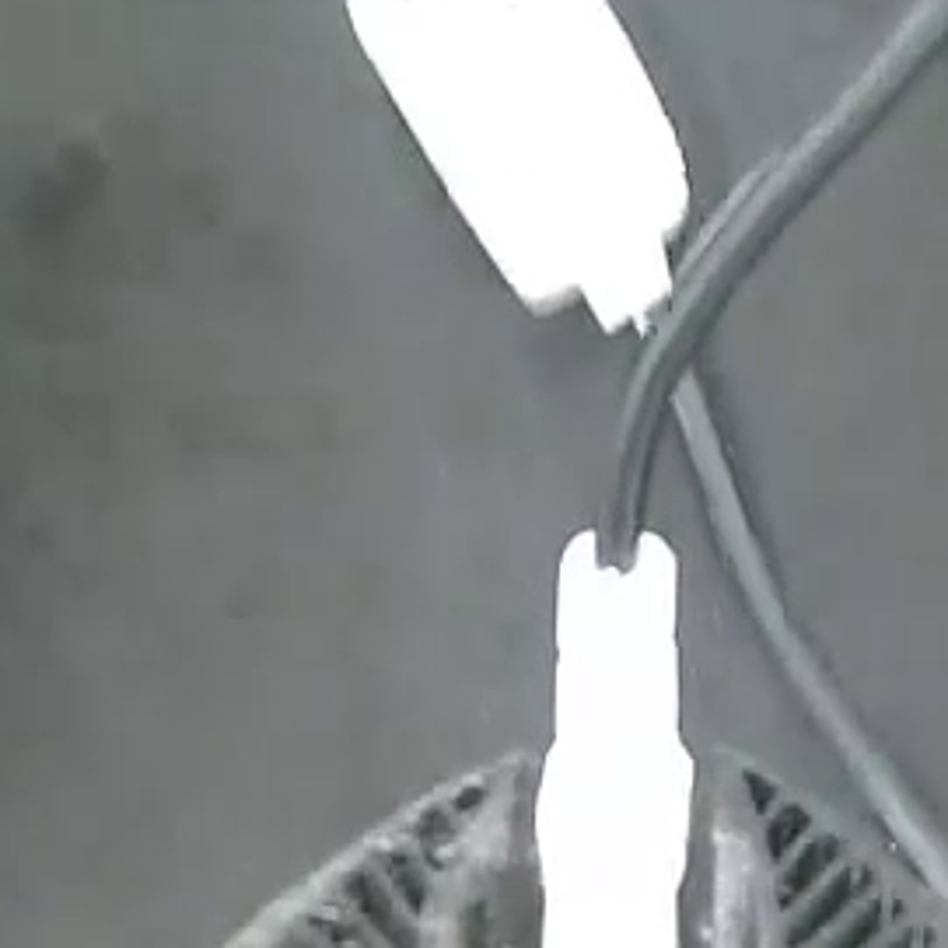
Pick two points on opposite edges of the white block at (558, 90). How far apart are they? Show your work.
Physical size ~ 3.2 cm
Edge pixels: (434, 166), (635, 45)
Apparent size = sqrt((635 - 434)**2 + (166 - 45)**2) = 235 px
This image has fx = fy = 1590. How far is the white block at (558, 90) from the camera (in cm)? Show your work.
Distance from the camera = focal length * physical size / apparent size = 1590 * 3.2 / 235 = 21.7 cm
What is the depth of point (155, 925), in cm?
22.9
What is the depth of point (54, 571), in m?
0.230
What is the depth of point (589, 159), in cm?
21.3
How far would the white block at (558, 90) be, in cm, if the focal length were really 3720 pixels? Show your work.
Distance from the camera = focal length * physical size / apparent size = 3720 * 3.2 / 235 = 50.7 cm
